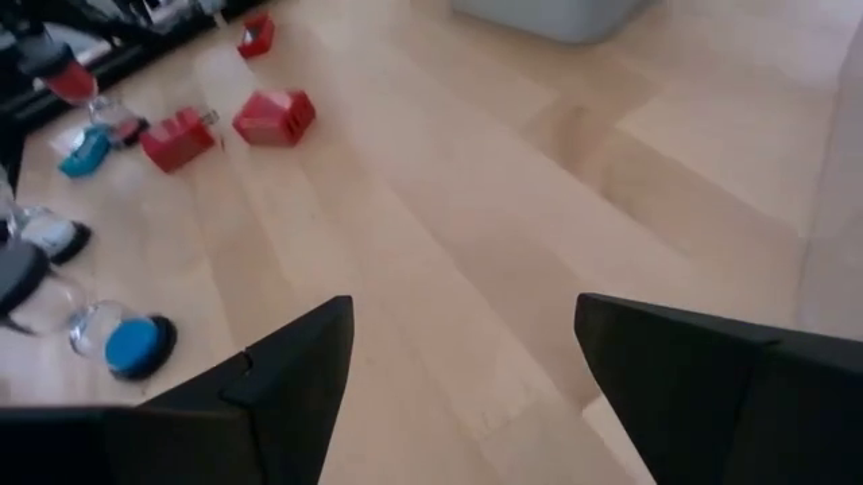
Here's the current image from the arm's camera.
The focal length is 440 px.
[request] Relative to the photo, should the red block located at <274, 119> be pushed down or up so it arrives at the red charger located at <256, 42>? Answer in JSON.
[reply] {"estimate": "up"}
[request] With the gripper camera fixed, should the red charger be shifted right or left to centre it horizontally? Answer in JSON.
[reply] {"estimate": "right"}
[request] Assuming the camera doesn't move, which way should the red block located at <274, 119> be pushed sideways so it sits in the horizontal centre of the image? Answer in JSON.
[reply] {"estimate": "right"}
